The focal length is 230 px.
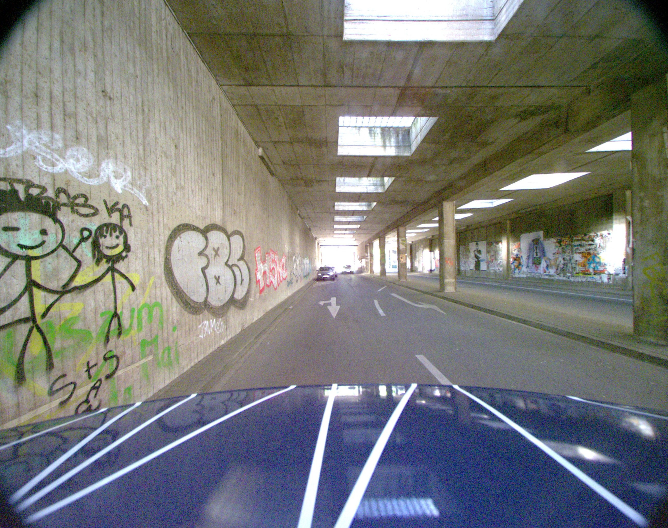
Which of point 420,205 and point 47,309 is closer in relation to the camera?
point 47,309

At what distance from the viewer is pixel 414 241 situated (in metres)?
37.8

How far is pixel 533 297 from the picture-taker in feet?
33.1

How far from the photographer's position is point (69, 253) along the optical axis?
1.91 metres

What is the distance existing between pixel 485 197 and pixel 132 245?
14018mm

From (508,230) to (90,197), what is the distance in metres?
21.8

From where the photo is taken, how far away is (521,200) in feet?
42.5

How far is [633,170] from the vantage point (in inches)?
152

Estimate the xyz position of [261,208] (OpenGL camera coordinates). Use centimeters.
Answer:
(-222, 175, -709)

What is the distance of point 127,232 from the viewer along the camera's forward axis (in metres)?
2.45

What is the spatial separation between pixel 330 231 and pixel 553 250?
1711cm

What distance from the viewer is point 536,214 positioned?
1512 cm

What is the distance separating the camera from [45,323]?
174cm

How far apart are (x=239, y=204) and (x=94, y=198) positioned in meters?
3.43

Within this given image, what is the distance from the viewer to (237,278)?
5.09m

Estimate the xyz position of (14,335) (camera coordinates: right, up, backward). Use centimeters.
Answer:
(-215, -46, -157)

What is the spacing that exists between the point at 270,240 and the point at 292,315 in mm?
2685

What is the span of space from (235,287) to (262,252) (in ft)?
7.28

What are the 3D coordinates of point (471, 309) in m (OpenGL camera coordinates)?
(4.35, -1.38, -7.50)

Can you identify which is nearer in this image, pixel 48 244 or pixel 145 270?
pixel 48 244

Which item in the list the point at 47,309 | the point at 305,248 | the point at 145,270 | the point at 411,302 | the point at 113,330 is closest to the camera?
the point at 47,309

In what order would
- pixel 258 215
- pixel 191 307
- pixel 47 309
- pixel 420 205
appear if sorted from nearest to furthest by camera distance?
pixel 47 309, pixel 191 307, pixel 258 215, pixel 420 205

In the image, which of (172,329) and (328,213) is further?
(328,213)
